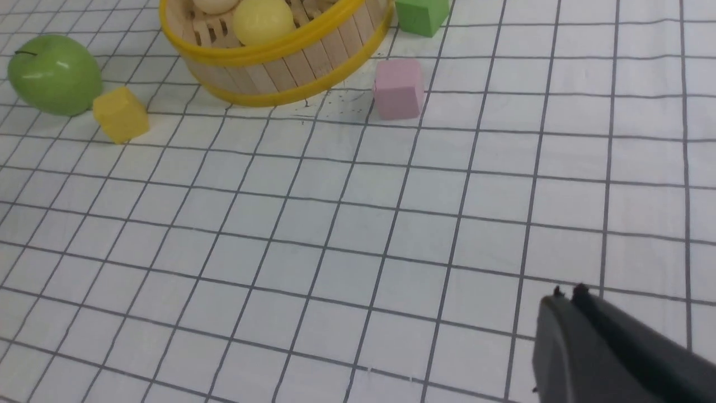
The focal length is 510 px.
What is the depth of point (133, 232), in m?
0.446
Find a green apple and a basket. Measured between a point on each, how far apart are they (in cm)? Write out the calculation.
Green apple: at (53, 69), depth ≈ 50.3 cm
Basket: at (269, 74), depth ≈ 44.9 cm
Gap across the image ≈ 22.5 cm
Depth gap = 50.3 − 44.9 = 5.4 cm
Total distance = √(gap across the image² + depth gap²) = √(22.5² + 5.4²) = 23.1 cm
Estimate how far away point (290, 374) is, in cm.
34.5
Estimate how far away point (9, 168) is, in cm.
54.2
